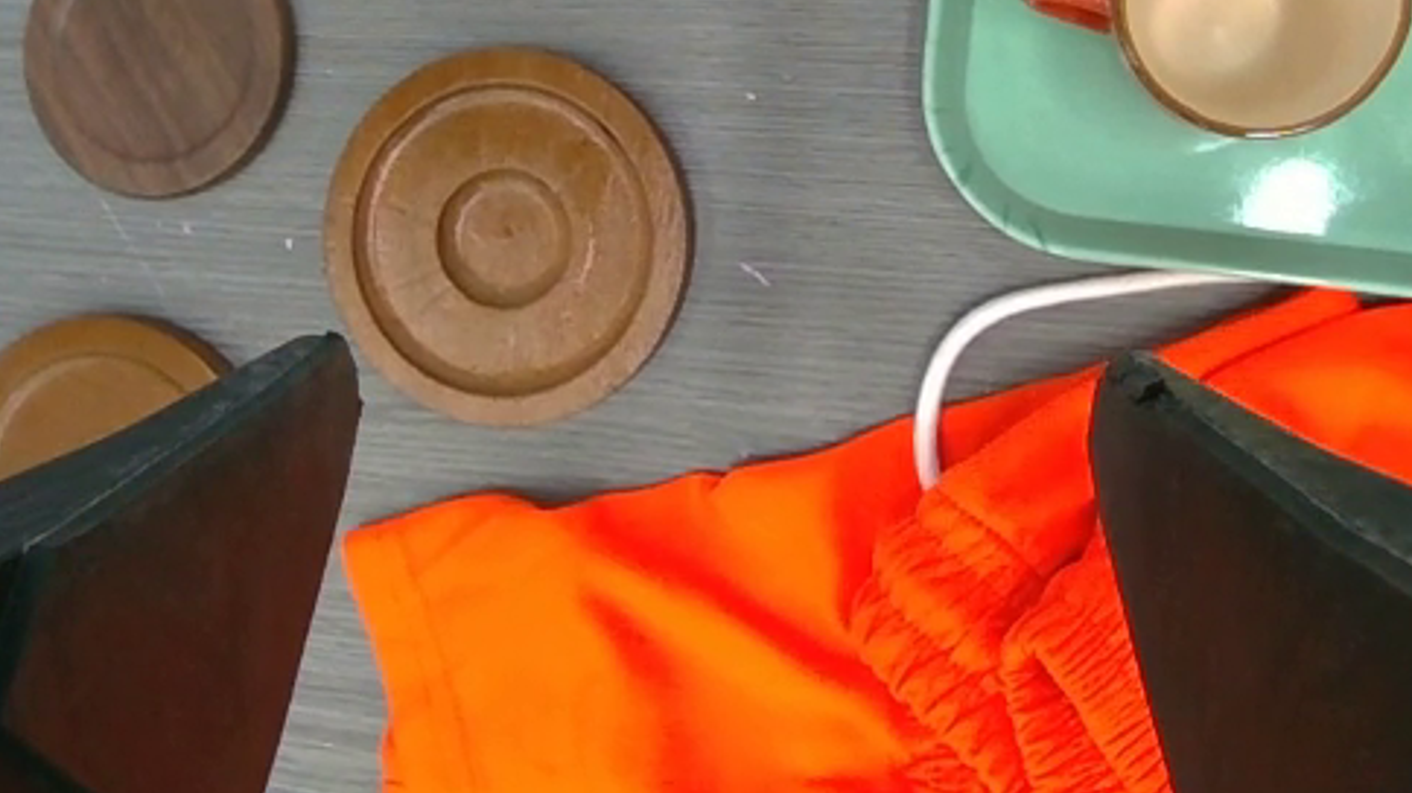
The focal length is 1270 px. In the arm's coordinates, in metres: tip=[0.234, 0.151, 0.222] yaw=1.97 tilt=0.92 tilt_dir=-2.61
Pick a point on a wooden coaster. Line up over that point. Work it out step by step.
Wooden coaster: pixel (511, 196)
Going straight down, the gripper lands at: (859, 307)
Error right in the image ≈ -0.100 m
Error up in the image ≈ 0.033 m
Image right, in the arm's axes = (cos(yaw), sin(yaw)) = (cos(1.97), sin(1.97)) = (-0.389, 0.921)
Image up, in the arm's axes = (-sin(yaw), cos(yaw)) = (-0.921, -0.389)
Move = error right * image right + error up * image up = -0.100 * (-0.389, 0.921) + 0.033 * (-0.921, -0.389) = (0.009, -0.105) m
Target = tip + move = (0.234, 0.151) + (0.009, -0.105) = (0.243, 0.046) m
Distance to move = sqrt(0.009^2 + (-0.105)^2) = 0.105 m
Lined up to begin with (within 0.02 m)? 0.105 >= 0.02, so no
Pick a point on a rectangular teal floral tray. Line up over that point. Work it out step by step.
Rectangular teal floral tray: pixel (1334, 205)
Going straight down, the gripper lands at: (859, 307)
Error right in the image ≈ 0.126 m
Error up in the image ≈ 0.027 m
Image right, in the arm's axes = (cos(yaw), sin(yaw)) = (cos(1.97), sin(1.97)) = (-0.389, 0.921)
Image up, in the arm's axes = (-sin(yaw), cos(yaw)) = (-0.921, -0.389)
Move = error right * image right + error up * image up = 0.126 * (-0.389, 0.921) + 0.027 * (-0.921, -0.389) = (-0.074, 0.106) m
Target = tip + move = (0.234, 0.151) + (-0.074, 0.106) = (0.160, 0.257) m
Distance to move = sqrt((-0.074)^2 + 0.106^2) = 0.129 m
Lined up to begin with (within 0.02 m)? 0.129 >= 0.02, so no
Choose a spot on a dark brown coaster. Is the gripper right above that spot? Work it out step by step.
Dark brown coaster: pixel (88, 371)
Going straight down, the gripper lands at: (859, 307)
Error right in the image ≈ -0.236 m
Error up in the image ≈ -0.020 m
Image right, in the arm's axes = (cos(yaw), sin(yaw)) = (cos(1.97), sin(1.97)) = (-0.389, 0.921)
Image up, in the arm's axes = (-sin(yaw), cos(yaw)) = (-0.921, -0.389)
Move = error right * image right + error up * image up = -0.236 * (-0.389, 0.921) + (-0.020) * (-0.921, -0.389) = (0.110, -0.210) m
Target = tip + move = (0.234, 0.151) + (0.110, -0.210) = (0.344, -0.059) m
Distance to move = sqrt(0.110^2 + (-0.210)^2) = 0.237 m
Lined up (within 0.02 m)? 0.237 >= 0.02, so no
